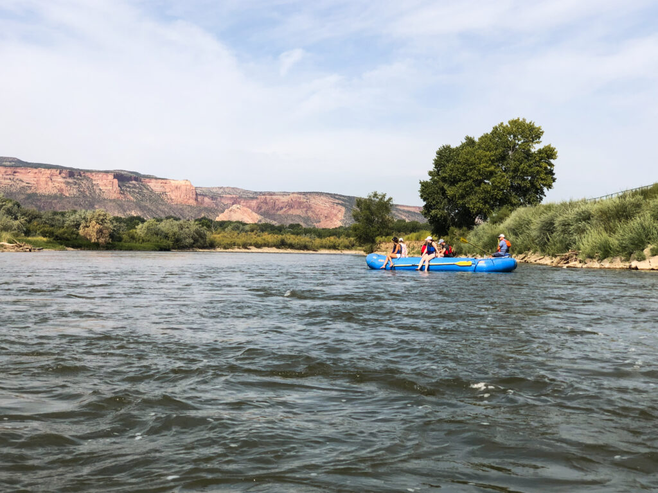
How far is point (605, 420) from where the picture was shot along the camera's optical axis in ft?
13.0

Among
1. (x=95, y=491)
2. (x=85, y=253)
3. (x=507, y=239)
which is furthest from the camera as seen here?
(x=85, y=253)

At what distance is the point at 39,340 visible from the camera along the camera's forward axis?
6.89 metres

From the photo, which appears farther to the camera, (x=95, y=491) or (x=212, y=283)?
(x=212, y=283)

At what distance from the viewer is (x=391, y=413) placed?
4145 millimetres

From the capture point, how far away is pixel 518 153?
47.2 meters

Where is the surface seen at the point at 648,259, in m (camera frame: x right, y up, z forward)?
(12.83, -0.50, 21.81)

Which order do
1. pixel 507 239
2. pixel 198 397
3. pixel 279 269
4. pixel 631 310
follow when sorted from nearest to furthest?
pixel 198 397 → pixel 631 310 → pixel 279 269 → pixel 507 239

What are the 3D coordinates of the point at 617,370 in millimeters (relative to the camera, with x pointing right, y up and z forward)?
(2906, -1247, 5469)

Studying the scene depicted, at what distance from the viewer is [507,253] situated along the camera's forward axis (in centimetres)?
2575

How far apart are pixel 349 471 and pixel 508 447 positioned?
1.08 m

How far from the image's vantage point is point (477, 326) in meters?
8.45

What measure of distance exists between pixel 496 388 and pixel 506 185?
44423mm

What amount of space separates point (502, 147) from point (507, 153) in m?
0.87

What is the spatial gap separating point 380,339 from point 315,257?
171ft

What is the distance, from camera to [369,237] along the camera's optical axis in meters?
74.9

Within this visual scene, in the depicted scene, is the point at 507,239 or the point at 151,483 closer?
the point at 151,483

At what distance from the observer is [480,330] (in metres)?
8.05

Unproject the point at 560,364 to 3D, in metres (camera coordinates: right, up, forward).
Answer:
(2.44, -1.25, 5.73)

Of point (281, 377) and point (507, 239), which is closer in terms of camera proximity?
point (281, 377)

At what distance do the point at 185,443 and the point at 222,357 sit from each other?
8.57 ft

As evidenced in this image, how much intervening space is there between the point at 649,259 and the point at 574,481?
72.2 feet

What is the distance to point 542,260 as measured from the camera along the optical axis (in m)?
29.7
